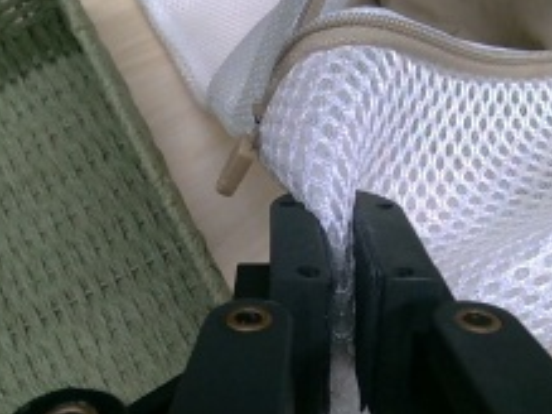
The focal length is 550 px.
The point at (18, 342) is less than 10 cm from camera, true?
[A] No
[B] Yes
A
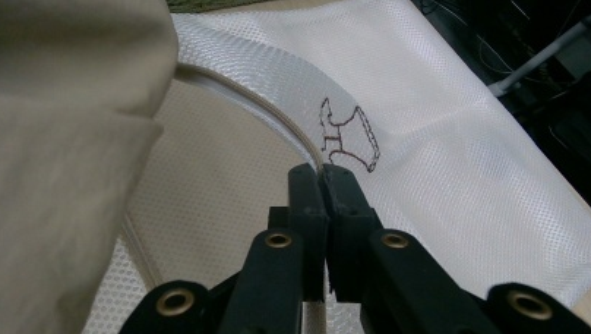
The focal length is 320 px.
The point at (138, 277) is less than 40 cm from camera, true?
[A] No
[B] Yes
B
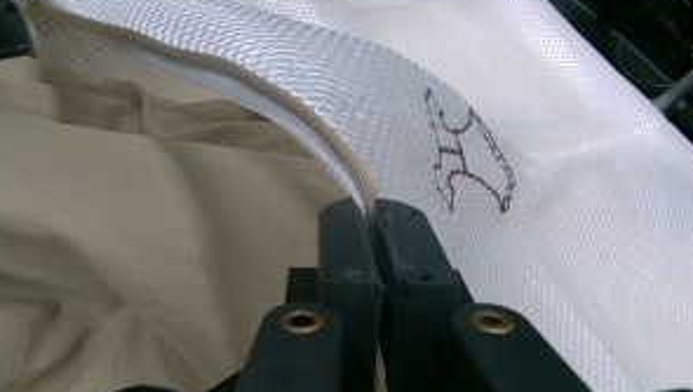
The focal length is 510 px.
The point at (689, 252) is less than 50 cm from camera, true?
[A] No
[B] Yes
B
